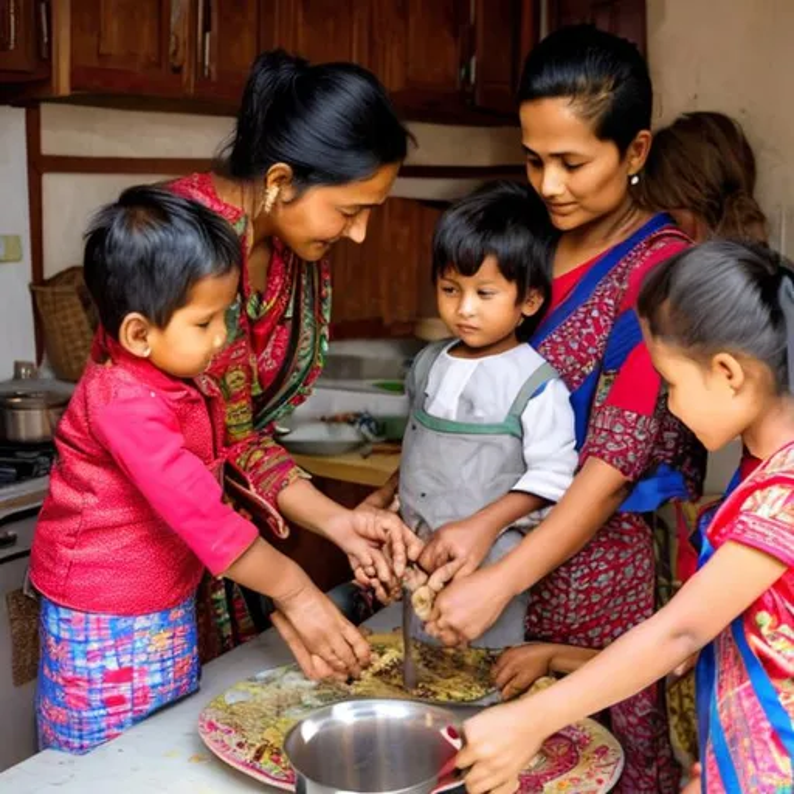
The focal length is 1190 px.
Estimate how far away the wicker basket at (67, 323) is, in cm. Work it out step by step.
Endpoints: (54, 275), (78, 380)
Real span ≈ 30.8 cm
Apparent span = √((78 - 54)² + (380 - 275)²) = 108 px
Distance = focal length · real span / apparent span = 1190 · 30.8 / 108 = 339.4 cm
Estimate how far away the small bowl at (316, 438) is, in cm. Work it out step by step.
Endpoints: (278, 438), (364, 438)
Real span ≈ 23.3 cm
Apparent span = 364 - 278 = 86 px
Distance = focal length · real span / apparent span = 1190 · 23.3 / 86 = 322.4 cm
